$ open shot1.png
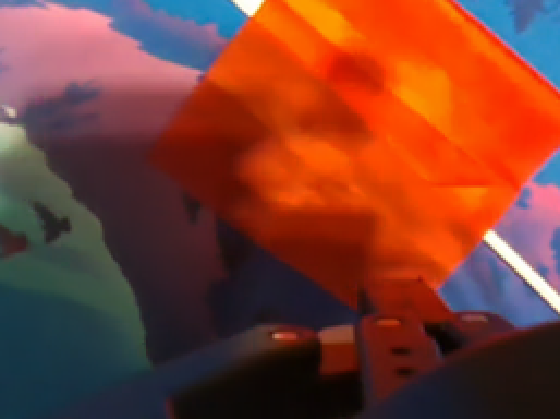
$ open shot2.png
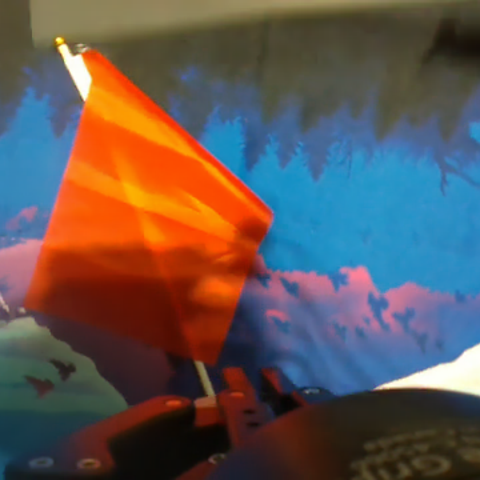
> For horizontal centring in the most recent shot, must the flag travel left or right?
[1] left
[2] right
2
